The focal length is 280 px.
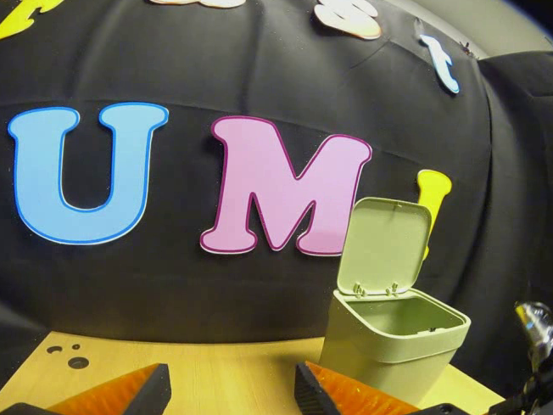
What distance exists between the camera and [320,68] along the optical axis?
1.767 ft

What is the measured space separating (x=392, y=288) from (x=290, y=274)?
0.760ft

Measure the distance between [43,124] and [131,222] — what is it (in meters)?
0.288

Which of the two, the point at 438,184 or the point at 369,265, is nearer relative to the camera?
the point at 369,265

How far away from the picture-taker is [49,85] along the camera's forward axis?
33.8 centimetres

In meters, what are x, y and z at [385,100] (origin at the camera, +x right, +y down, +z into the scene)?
(0.282, -0.311, 0.602)

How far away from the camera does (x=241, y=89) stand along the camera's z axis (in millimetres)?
485

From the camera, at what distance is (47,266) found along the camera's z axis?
0.404 metres

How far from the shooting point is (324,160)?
1.874ft

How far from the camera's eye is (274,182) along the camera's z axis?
0.540m

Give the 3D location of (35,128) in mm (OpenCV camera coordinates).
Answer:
(-428, -195, 337)

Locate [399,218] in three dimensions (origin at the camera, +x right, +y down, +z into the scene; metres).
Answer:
(0.234, 0.016, 0.481)

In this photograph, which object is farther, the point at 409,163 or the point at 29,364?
the point at 409,163

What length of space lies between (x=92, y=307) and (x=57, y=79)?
57.2 centimetres

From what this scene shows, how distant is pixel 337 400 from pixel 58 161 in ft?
1.776

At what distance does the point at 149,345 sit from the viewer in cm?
54.9

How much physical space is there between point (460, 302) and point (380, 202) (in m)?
0.810

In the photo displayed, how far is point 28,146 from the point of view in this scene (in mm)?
337

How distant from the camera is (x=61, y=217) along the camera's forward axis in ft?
1.285

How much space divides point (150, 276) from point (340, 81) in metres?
0.645

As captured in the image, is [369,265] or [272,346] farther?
[272,346]
